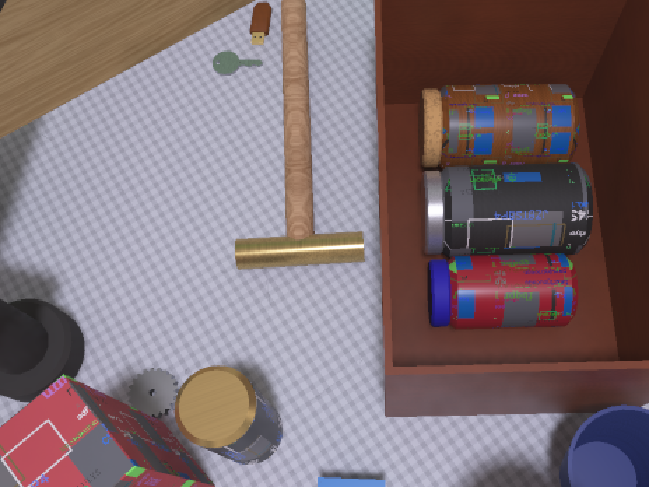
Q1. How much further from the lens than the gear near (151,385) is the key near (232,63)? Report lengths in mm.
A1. Around 122 mm.

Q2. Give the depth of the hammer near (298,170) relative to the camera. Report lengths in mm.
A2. Around 636 mm.

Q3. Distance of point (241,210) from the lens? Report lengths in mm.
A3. Around 653 mm.

